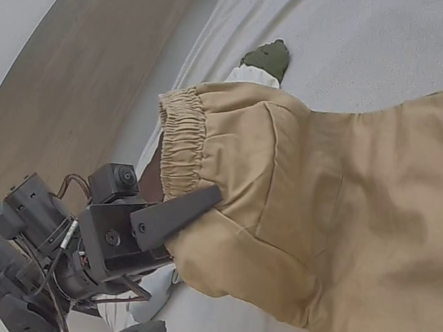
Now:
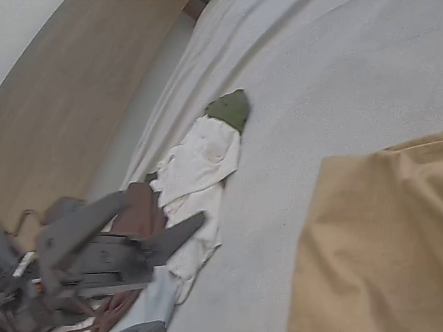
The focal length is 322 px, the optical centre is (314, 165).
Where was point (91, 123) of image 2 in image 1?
[121, 74]
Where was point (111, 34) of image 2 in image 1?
out of view
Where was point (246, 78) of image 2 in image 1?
[285, 30]
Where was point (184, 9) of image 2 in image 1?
out of view
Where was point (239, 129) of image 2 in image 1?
[279, 77]
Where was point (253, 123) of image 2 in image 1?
[294, 71]
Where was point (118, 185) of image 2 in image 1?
[146, 136]
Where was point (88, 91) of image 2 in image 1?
[119, 42]
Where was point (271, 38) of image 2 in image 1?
out of view
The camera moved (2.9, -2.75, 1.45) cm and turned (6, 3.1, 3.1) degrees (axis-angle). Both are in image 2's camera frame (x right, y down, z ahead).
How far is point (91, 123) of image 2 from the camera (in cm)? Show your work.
In image 1: (121, 74)
Lens distortion: too large to triangulate
Estimated depth ≈ 90.2 cm
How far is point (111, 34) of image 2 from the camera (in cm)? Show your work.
In image 1: out of view, so can't triangulate
Estimated depth ≈ 98.8 cm
